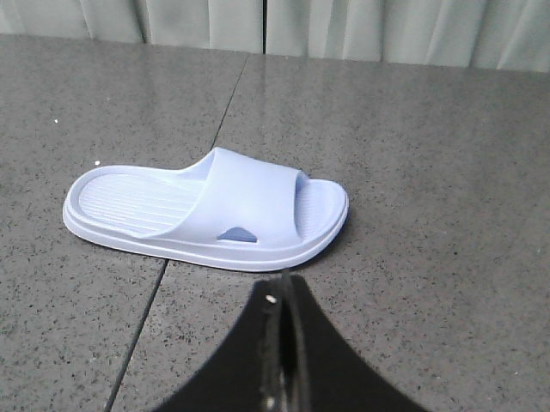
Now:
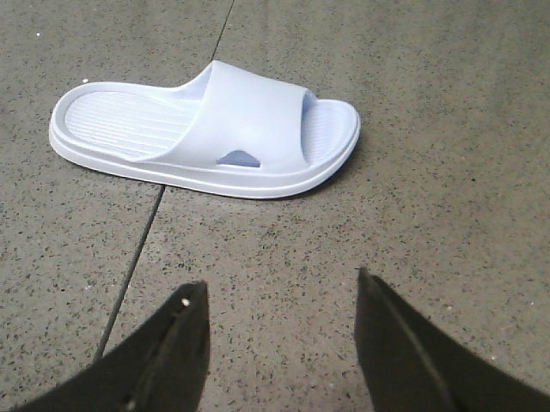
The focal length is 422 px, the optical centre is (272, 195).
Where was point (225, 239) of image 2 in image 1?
[224, 311]
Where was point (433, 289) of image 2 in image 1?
[422, 360]
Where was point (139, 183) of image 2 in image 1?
[144, 257]
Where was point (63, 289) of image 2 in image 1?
[68, 361]
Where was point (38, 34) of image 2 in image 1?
[56, 121]
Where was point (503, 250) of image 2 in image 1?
[486, 320]
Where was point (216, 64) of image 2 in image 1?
[218, 151]
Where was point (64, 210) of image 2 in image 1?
[72, 284]
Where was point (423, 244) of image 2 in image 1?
[411, 315]
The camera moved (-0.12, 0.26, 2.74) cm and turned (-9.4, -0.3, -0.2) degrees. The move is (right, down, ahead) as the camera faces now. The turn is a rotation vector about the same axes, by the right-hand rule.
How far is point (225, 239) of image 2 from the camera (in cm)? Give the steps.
In image 1: (224, 311)
Lens distortion: small
With the camera's turn undone = (224, 311) rotated by (9.4, 0.3, 0.2) degrees = (227, 239)
Parallax in x = 227 - 225 = 2 px, too small to triangulate
Depth by eye ≈ 29.4 cm
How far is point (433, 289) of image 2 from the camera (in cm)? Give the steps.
In image 1: (422, 360)
Lens distortion: small
With the camera's turn undone = (422, 360) rotated by (9.4, 0.3, 0.2) degrees = (417, 285)
Parallax in x = 417 - 433 = -16 px
Pixels from centre = 417 - 272 = 145 px
Depth = (focal length × move right - pixels from centre × move ahead) / parallax = (422 × (-0.12) - 145 × 2.74) / (-16) = (-50.64 - 397.3) / (-16) = -447.94 / (-16) = 28.0 cm
